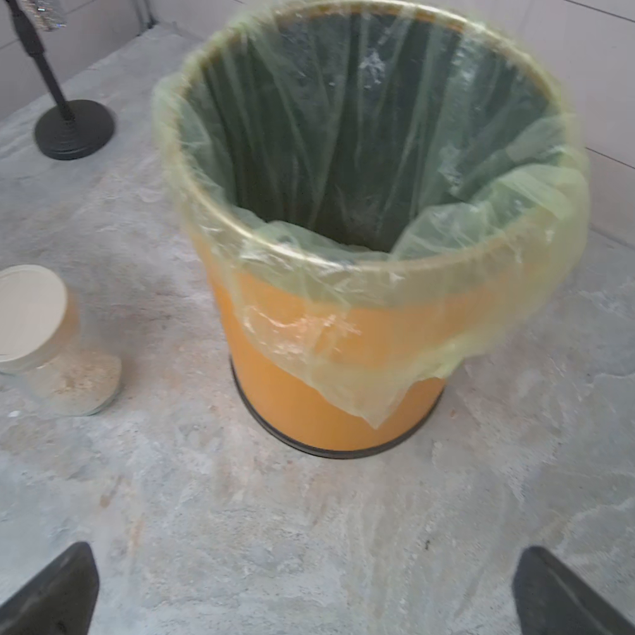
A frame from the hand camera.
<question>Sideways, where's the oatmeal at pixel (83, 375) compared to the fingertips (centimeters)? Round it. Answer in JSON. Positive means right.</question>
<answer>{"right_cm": -20}</answer>
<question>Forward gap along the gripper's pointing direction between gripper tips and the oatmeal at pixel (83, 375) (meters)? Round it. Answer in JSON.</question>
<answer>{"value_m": 0.25}</answer>
